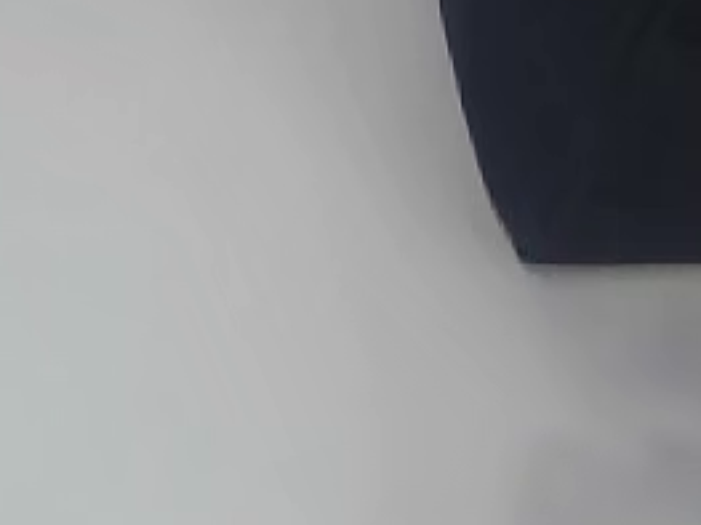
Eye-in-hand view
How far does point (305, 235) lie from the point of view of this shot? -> 17.1 inches
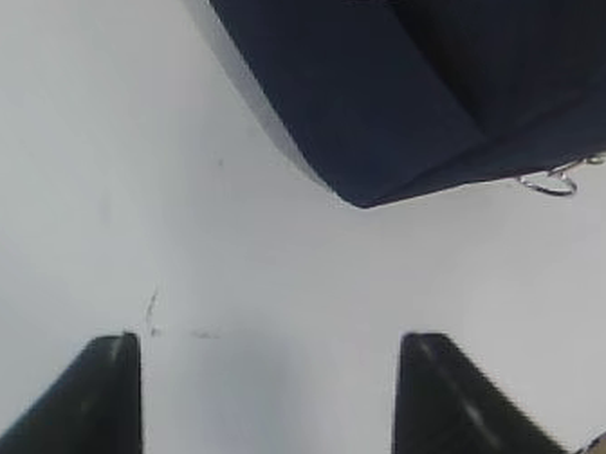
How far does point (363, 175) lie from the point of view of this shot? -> 14.0 inches
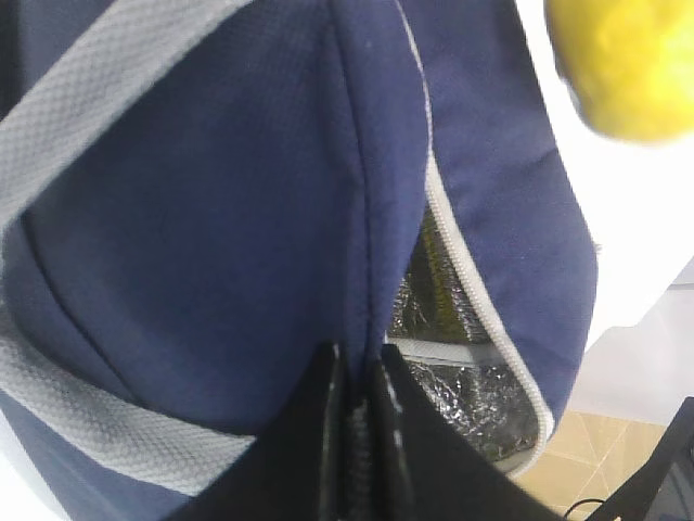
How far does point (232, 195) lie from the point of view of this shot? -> 4.7 inches
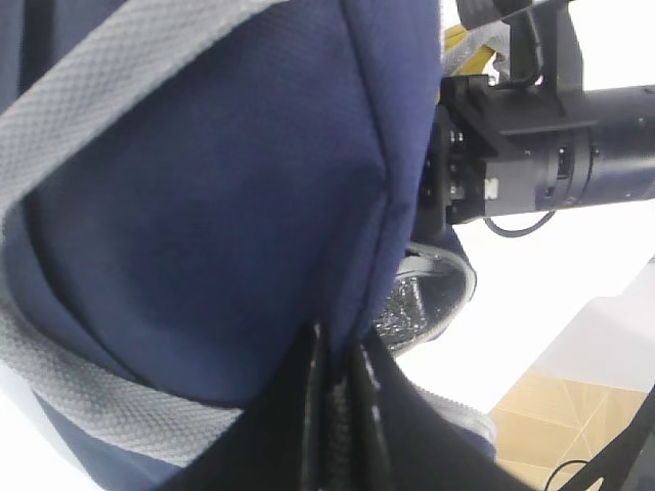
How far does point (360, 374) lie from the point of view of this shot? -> 3.8 inches
